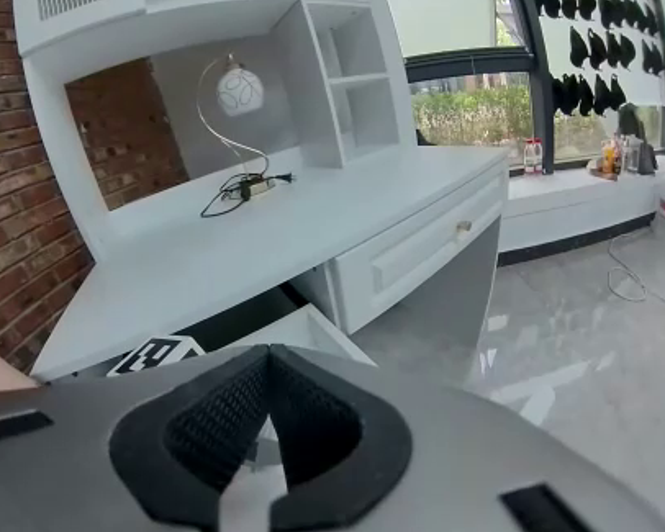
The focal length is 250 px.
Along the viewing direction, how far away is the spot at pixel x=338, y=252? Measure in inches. 12.7 in from the camera.
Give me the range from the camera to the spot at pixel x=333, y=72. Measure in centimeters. Roughly 80.6 cm from the viewpoint.
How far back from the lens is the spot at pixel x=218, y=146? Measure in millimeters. Somewhere near 1033 mm.
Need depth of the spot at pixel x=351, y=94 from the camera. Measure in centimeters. Approximately 83.6 cm.
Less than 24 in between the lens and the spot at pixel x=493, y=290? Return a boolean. False
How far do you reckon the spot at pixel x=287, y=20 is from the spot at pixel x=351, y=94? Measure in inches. Just about 15.0 in.
